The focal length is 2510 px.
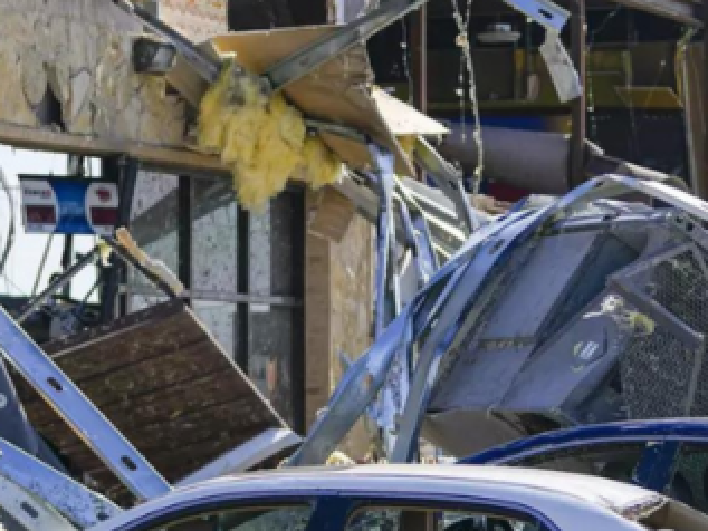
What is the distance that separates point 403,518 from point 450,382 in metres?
6.06

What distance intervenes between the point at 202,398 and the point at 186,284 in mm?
3103

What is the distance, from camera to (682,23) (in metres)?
33.0

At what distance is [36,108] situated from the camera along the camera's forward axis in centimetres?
1924

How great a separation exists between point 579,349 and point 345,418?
148 cm

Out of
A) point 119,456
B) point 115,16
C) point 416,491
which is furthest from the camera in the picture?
point 115,16

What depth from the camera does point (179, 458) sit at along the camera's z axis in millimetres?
18483

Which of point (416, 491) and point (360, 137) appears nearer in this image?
point (416, 491)

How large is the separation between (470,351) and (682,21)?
1747 centimetres

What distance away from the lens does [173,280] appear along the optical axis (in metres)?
20.7

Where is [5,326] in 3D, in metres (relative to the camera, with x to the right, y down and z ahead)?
(-1.81, 0.32, 13.25)

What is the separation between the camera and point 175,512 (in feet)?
29.2

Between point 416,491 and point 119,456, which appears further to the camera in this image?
point 119,456

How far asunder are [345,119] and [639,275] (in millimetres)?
6676

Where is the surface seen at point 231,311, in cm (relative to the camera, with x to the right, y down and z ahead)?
(-107, 40, 2208)

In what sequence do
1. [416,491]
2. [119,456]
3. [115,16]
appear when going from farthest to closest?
[115,16] → [119,456] → [416,491]

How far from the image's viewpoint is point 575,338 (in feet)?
48.9

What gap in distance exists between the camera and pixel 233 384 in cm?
1853

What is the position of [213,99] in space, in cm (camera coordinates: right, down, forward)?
(-116, -138, 2084)

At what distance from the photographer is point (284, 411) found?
2304 cm

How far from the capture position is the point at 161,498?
8.99 m

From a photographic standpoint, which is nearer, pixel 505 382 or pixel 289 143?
pixel 505 382

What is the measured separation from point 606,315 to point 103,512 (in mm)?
4097
